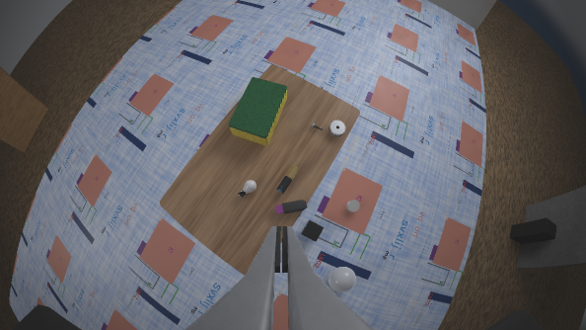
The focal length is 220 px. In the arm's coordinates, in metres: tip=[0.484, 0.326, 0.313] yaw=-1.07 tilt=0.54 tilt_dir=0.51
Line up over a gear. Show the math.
Gear: at (336, 128)
Going straight down, the gripper lands at: (282, 228)
Offset right in the picture ≈ 0.097 m
Offset up in the picture ≈ 0.173 m
Picture right, in the arm's axes = (cos(yaw), sin(yaw)) = (cos(-1.07), sin(-1.07)) = (0.480, -0.877)
Picture up, in the arm's axes = (-sin(yaw), cos(yaw)) = (0.877, 0.480)
Move = offset right * picture right + offset up * picture up = 0.097 * (0.480, -0.877) + 0.173 * (0.877, 0.480) = (0.198, -0.002) m
New position = tip + move = (0.484, 0.326) + (0.198, -0.002) = (0.682, 0.324) m
Distance to move = sqrt(0.198^2 + (-0.002)^2) = 0.198 m
Already lined up (within 0.02 m)? 0.198 >= 0.02, so no
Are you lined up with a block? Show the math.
Block: at (312, 230)
Going straight down, the gripper lands at: (282, 228)
Offset right in the picture ≈ 0.046 m
Offset up in the picture ≈ -0.003 m
Picture right, in the arm's axes = (cos(yaw), sin(yaw)) = (cos(-1.07), sin(-1.07)) = (0.480, -0.877)
Picture up, in the arm's axes = (-sin(yaw), cos(yaw)) = (0.877, 0.480)
Move = offset right * picture right + offset up * picture up = 0.046 * (0.480, -0.877) + (-0.003) * (0.877, 0.480) = (0.019, -0.042) m
New position = tip + move = (0.484, 0.326) + (0.019, -0.042) = (0.503, 0.284) m
Distance to move = sqrt(0.019^2 + (-0.042)^2) = 0.046 m
Lined up (within 0.02 m)? 0.046 >= 0.02, so no
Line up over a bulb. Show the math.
Bulb: at (248, 188)
Going straight down, the gripper lands at: (282, 228)
Offset right in the picture ≈ -0.057 m
Offset up in the picture ≈ 0.063 m
Picture right, in the arm's axes = (cos(yaw), sin(yaw)) = (cos(-1.07), sin(-1.07)) = (0.480, -0.877)
Picture up, in the arm's axes = (-sin(yaw), cos(yaw)) = (0.877, 0.480)
Move = offset right * picture right + offset up * picture up = -0.057 * (0.480, -0.877) + 0.063 * (0.877, 0.480) = (0.028, 0.080) m
New position = tip + move = (0.484, 0.326) + (0.028, 0.080) = (0.512, 0.406) m
Distance to move = sqrt(0.028^2 + 0.080^2) = 0.085 m
Already lined up (within 0.02 m)? 0.085 >= 0.02, so no
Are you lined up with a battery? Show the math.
Battery: at (287, 179)
Going straight down, the gripper lands at: (282, 228)
Offset right in the picture ≈ 0.007 m
Offset up in the picture ≈ 0.080 m
Picture right, in the arm's axes = (cos(yaw), sin(yaw)) = (cos(-1.07), sin(-1.07)) = (0.480, -0.877)
Picture up, in the arm's axes = (-sin(yaw), cos(yaw)) = (0.877, 0.480)
Move = offset right * picture right + offset up * picture up = 0.007 * (0.480, -0.877) + 0.080 * (0.877, 0.480) = (0.074, 0.032) m
New position = tip + move = (0.484, 0.326) + (0.074, 0.032) = (0.558, 0.358) m
Distance to move = sqrt(0.074^2 + 0.032^2) = 0.081 m
Lined up (within 0.02 m)? 0.081 >= 0.02, so no
